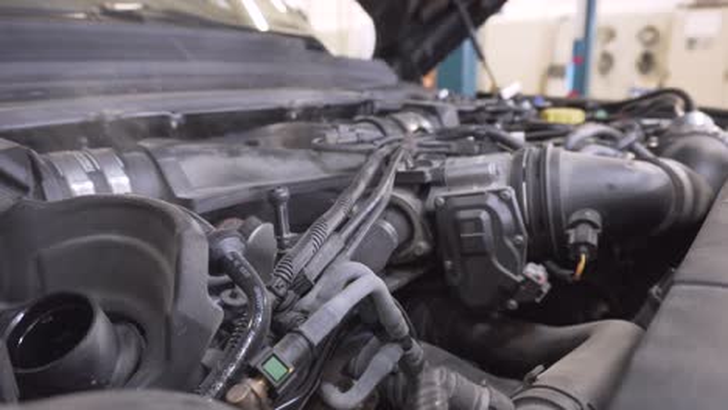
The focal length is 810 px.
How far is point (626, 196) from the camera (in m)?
0.792
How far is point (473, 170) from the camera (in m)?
0.773
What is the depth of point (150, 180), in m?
0.691
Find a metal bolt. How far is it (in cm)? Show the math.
Location: (280, 216)
Endpoints: (279, 187), (283, 250)
Size in pixels = √((283 - 279)² + (250 - 187)²) = 63 px
True size ≈ 5.5 cm
Distance from the camera = focal length × true size / size in pixels = 810 × 5.5 / 63 = 70.7 cm
